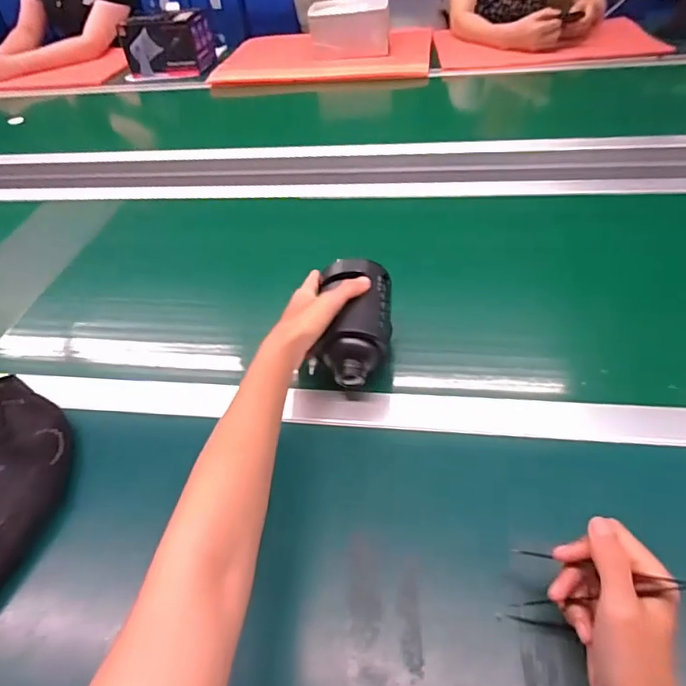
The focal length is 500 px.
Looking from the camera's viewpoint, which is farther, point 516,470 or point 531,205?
point 531,205

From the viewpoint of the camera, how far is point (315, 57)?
1.261m

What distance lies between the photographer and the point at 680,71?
119.6 centimetres

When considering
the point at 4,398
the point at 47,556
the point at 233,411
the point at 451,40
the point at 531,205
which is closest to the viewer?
the point at 233,411

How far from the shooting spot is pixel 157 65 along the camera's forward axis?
1339mm

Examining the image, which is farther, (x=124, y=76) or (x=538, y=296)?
(x=124, y=76)

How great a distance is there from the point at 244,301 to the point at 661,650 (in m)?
0.525

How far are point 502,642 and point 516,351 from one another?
0.376 metres

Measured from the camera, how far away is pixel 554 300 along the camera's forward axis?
654 mm

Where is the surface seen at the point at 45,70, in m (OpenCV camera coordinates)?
(-0.888, -0.817, 1.482)

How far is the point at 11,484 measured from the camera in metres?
0.445

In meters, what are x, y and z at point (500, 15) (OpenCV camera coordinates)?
(0.468, -0.973, 1.433)

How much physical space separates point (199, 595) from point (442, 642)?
181mm

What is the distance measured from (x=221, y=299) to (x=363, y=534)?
0.353 metres

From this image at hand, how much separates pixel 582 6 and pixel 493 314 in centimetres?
101.9

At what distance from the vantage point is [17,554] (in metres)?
0.420

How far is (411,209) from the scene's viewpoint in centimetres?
65.4

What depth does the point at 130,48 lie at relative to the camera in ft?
4.290

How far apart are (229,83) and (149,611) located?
1324mm

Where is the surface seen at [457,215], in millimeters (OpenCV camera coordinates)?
(152, -169, 654)

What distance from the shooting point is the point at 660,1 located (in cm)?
121.1

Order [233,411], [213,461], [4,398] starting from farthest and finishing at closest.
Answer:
[4,398], [233,411], [213,461]

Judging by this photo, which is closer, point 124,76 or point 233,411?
point 233,411
